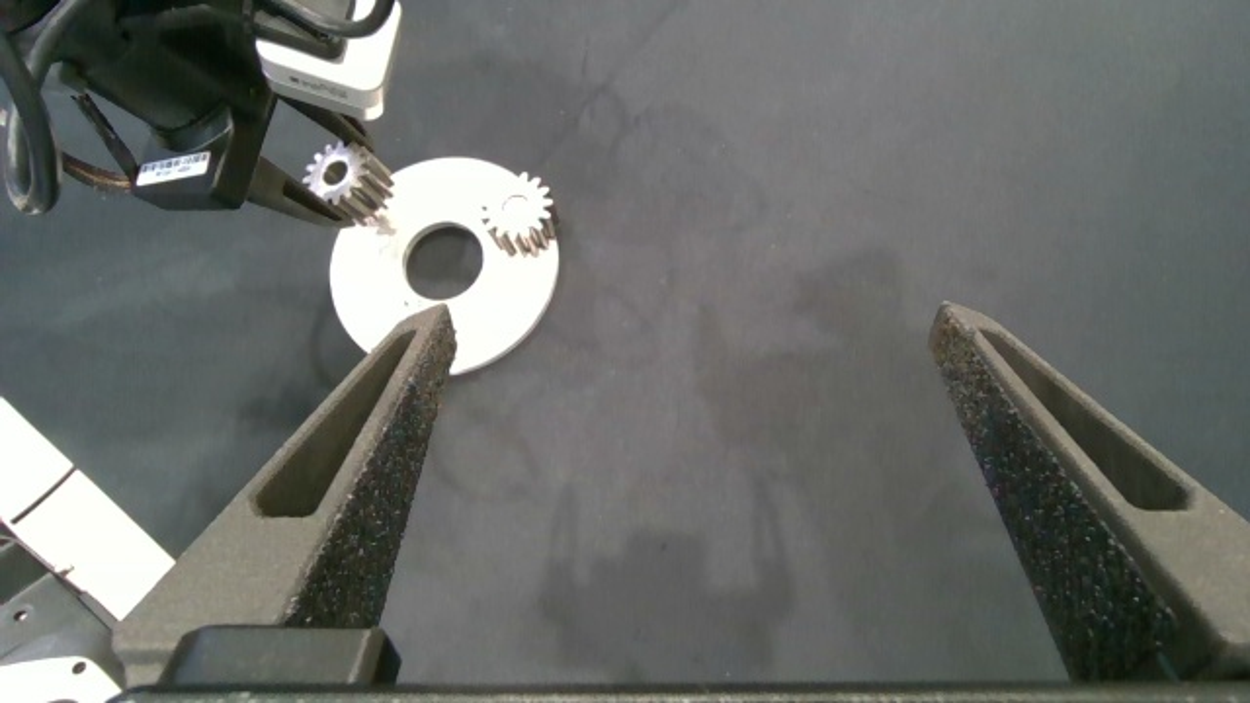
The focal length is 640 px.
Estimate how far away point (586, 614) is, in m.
0.334
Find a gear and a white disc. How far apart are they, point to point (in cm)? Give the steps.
Gear: at (518, 217), depth ≈ 36.8 cm
White disc: at (444, 186), depth ≈ 39.4 cm
Offset in the image plane ≈ 5.7 cm
Depth offset = 39.4 − 36.8 = 2.6 cm
Distance = √(offset in the image plane² + depth offset²) = √(5.7² + 2.6²) = 6.3 cm
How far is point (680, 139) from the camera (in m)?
0.400
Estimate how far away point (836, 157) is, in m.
0.390
